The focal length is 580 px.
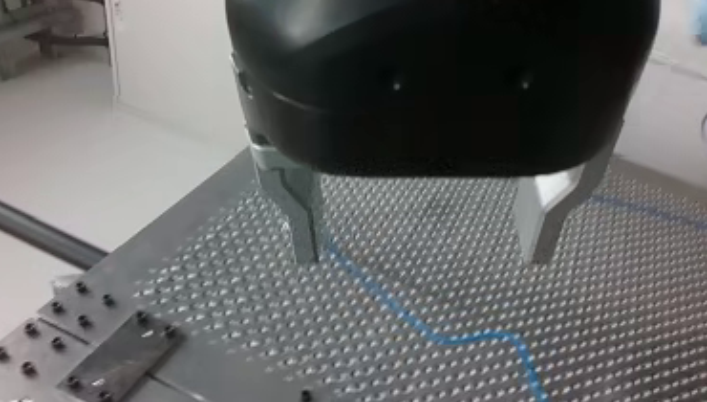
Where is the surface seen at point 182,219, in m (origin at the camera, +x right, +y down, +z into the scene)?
(-0.194, 0.021, 0.669)

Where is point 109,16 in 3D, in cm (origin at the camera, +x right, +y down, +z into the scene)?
(-76.0, -57.5, 188.0)

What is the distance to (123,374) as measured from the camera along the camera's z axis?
1.630ft

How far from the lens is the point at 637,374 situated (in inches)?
23.39

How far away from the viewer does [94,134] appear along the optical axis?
1906 mm

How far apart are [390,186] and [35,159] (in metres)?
1.39

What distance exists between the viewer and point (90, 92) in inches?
82.72

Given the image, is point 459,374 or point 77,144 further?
point 77,144

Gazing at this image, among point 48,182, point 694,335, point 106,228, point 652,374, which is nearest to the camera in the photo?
point 652,374

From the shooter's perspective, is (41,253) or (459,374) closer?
(459,374)

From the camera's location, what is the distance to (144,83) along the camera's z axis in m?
1.96

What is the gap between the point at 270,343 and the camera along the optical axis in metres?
0.55

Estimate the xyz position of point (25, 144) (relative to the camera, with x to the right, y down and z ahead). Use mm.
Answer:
(-989, -169, 1815)

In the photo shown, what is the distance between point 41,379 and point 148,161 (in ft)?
4.70

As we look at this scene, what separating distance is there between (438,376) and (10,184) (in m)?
1.53

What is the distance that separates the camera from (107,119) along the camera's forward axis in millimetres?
1983

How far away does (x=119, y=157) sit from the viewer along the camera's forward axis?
1830mm

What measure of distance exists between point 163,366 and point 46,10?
2.04m

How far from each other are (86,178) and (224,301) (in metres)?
1.32

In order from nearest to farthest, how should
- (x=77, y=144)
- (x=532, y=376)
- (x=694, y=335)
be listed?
(x=532, y=376), (x=694, y=335), (x=77, y=144)

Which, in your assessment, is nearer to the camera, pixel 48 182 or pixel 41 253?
pixel 41 253

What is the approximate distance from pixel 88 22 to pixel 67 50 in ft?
0.58

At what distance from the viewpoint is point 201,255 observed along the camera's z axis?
0.63 meters
